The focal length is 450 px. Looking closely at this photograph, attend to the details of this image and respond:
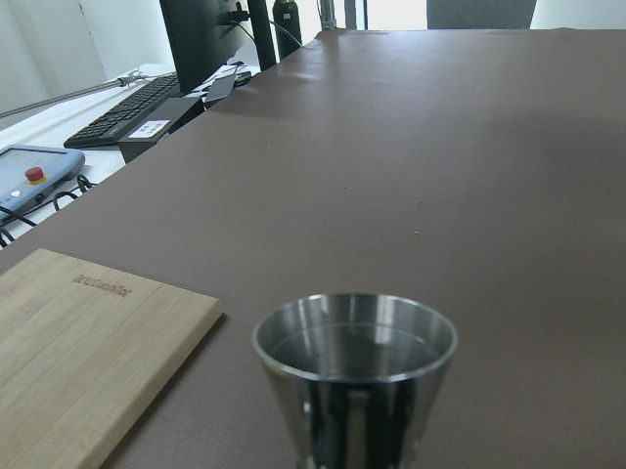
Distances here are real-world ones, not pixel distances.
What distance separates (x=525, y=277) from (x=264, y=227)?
0.269 m

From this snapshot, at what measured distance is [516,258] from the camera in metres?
0.425

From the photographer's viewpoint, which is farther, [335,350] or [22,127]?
[22,127]

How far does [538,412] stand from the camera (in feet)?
0.985

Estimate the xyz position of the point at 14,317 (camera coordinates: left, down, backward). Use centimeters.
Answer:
(26.7, 7.1, -40.5)

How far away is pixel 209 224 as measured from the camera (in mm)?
525

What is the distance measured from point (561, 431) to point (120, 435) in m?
0.292

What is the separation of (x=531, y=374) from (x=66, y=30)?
2.336 meters

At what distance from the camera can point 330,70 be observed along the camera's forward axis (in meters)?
0.950

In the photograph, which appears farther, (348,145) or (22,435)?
(348,145)

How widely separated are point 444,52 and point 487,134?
1.398 ft

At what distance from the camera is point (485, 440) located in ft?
0.950

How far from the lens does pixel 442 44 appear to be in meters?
1.026

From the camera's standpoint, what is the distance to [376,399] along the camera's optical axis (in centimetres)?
9.3

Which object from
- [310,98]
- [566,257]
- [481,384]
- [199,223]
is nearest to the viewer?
[481,384]

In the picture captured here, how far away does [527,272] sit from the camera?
0.408 meters

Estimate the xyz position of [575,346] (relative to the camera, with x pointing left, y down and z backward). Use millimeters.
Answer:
(-196, 82, -339)

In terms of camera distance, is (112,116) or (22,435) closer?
(22,435)

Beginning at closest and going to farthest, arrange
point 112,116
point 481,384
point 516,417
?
point 516,417 → point 481,384 → point 112,116

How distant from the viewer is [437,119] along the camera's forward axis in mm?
693

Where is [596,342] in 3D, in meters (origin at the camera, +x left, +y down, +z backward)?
(-0.212, 0.079, -0.340)

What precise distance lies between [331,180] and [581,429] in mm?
380

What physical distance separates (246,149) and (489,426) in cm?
50.4
